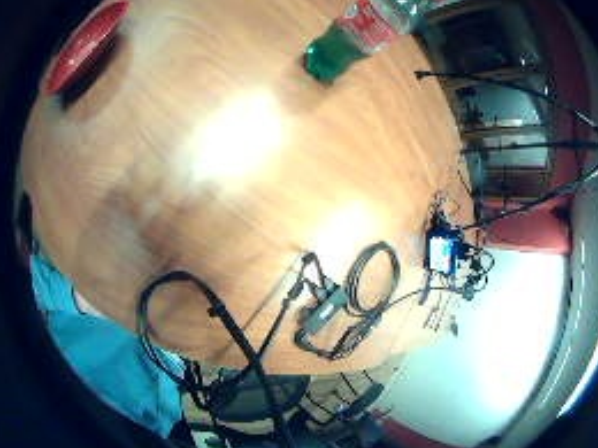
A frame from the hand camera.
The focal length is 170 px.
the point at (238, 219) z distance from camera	19.2 cm
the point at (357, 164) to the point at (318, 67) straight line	16.6 cm
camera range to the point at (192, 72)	14.2 cm
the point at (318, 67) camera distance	19.3 cm
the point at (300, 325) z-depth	24.2 cm
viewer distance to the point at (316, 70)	19.9 cm
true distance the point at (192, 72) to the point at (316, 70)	17.5 cm
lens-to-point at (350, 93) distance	24.9 cm
